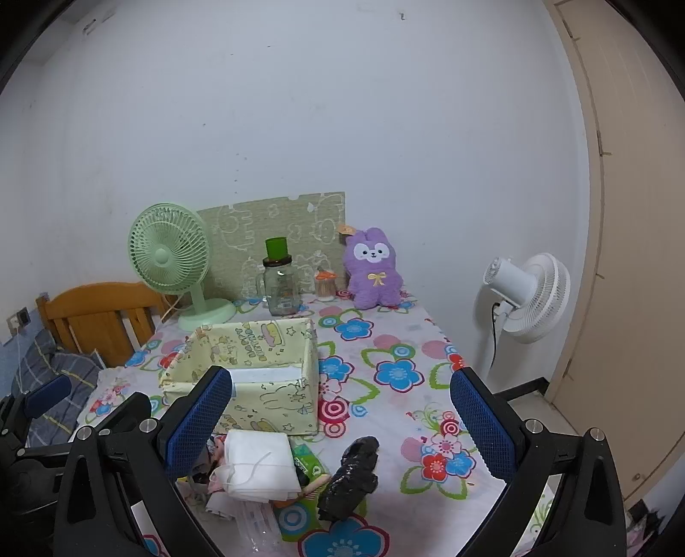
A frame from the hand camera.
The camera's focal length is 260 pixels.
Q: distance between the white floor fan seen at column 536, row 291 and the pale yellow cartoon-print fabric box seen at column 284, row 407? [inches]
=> Straight line: 28.1in.
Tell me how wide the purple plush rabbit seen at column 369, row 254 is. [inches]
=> It measures about 4.7in.
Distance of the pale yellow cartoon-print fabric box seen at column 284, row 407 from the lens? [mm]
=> The depth is 277mm.
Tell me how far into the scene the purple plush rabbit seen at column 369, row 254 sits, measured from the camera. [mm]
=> 649mm from the camera.
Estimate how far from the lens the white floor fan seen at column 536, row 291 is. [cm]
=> The camera is 60.2cm from the white floor fan seen at column 536, row 291.
